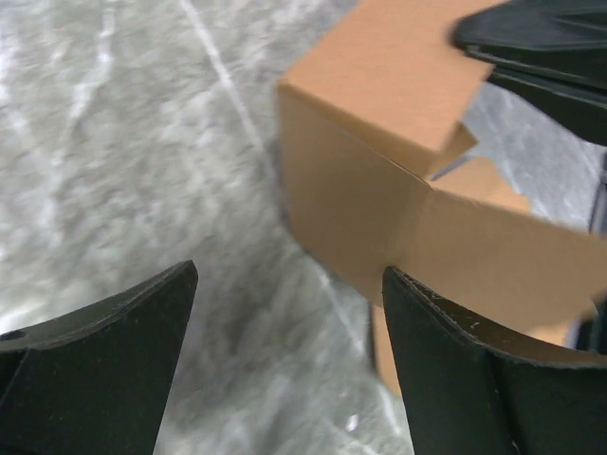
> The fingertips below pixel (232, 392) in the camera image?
no
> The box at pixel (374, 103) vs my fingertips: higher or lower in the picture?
higher
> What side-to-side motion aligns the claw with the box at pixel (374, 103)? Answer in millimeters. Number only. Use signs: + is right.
29
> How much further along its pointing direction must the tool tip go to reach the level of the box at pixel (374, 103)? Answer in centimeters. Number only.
2.7
